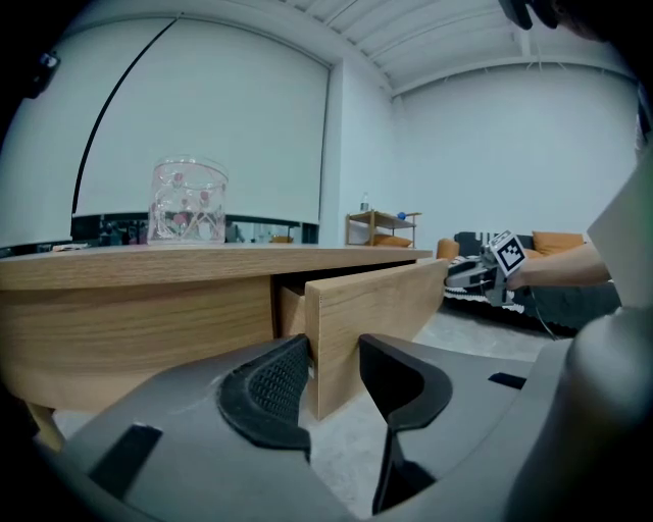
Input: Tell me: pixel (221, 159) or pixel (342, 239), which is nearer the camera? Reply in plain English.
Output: Comparing pixel (221, 159) and pixel (342, 239), the smaller distance from the camera belongs to pixel (221, 159).
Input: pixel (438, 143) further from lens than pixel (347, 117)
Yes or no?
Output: yes
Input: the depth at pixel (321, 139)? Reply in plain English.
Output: From where the picture was taken, pixel (321, 139) is about 1180mm away.
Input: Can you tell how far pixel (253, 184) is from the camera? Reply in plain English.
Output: The distance from the camera to pixel (253, 184) is 898mm.
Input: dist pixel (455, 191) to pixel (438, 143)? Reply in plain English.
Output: Pixel (455, 191) and pixel (438, 143) are 631mm apart.
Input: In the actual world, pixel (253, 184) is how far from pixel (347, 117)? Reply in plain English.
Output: The real-world distance between pixel (253, 184) and pixel (347, 117) is approximately 1014mm.
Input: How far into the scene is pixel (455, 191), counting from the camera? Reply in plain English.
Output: From the viewpoint of this photo, pixel (455, 191) is 1262mm away.
